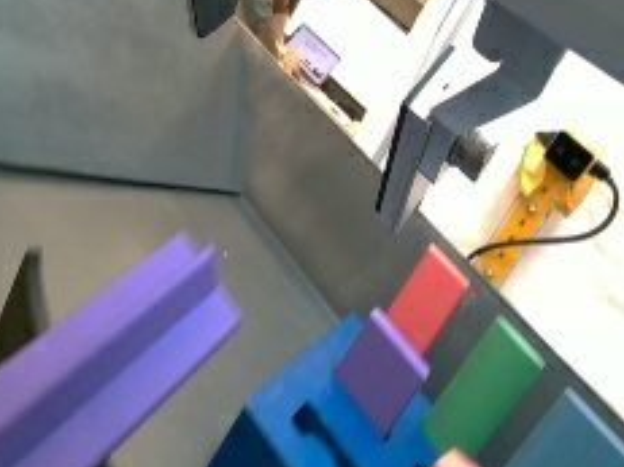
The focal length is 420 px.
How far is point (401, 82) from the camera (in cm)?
157.8
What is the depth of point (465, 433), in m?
0.350
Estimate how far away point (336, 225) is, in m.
0.574
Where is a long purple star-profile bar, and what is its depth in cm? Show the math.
Location: (28, 433)
Opposite edges: (36, 337), (121, 439)
Apparent size = sqrt((121 - 36)^2 + (439 - 337)^2) = 133 px
Actual size ≈ 4.4 cm
Depth = focal length * actual size / apparent size = 420 * 4.4 / 133 = 13.9 cm
